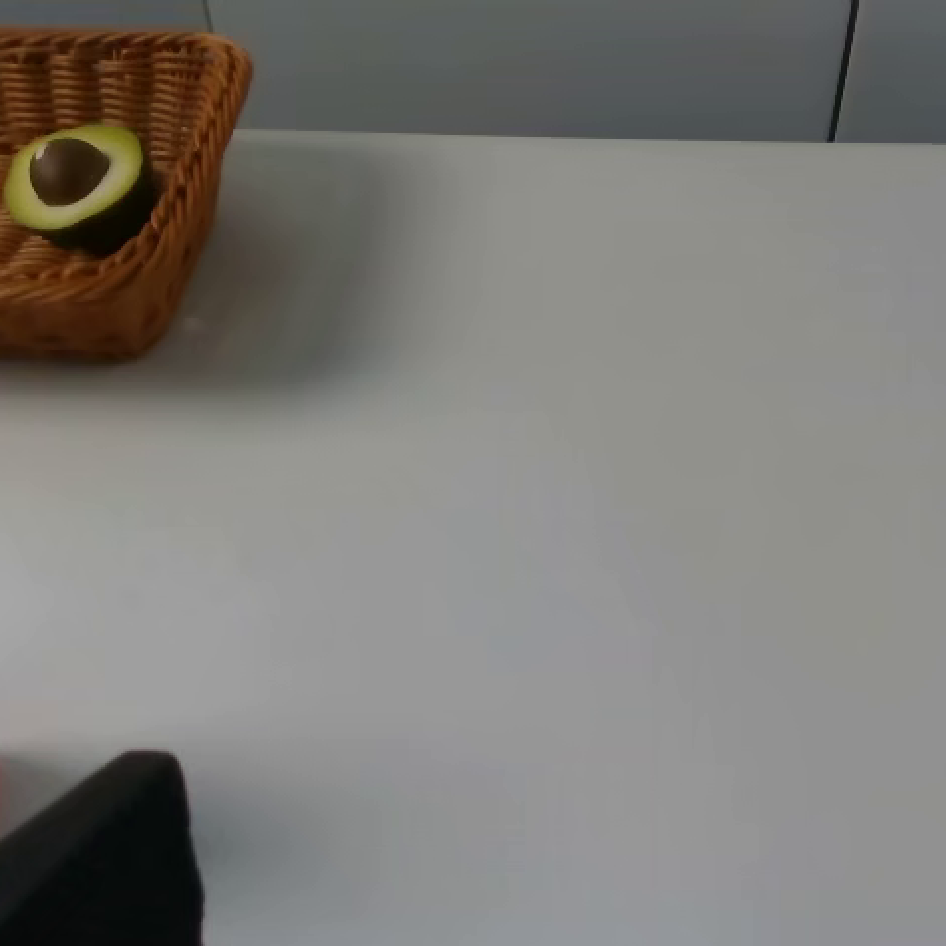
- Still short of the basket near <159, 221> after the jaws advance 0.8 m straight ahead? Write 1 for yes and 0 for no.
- 0
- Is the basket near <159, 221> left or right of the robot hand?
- left
